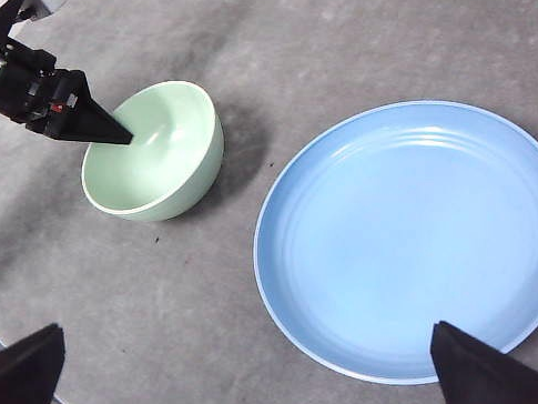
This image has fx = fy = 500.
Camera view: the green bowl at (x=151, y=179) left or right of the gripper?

Left.

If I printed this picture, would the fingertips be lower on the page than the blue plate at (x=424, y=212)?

Yes.

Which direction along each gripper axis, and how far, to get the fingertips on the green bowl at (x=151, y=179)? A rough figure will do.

Left: 90 mm, down: 62 mm and forward: 346 mm.

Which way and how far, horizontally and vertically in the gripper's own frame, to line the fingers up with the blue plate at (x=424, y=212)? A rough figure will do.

Right: 121 mm and down: 48 mm.

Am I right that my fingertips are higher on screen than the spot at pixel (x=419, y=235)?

No.

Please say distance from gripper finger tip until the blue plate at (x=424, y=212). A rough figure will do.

Around 254 mm.

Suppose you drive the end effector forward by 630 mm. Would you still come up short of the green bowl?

No.

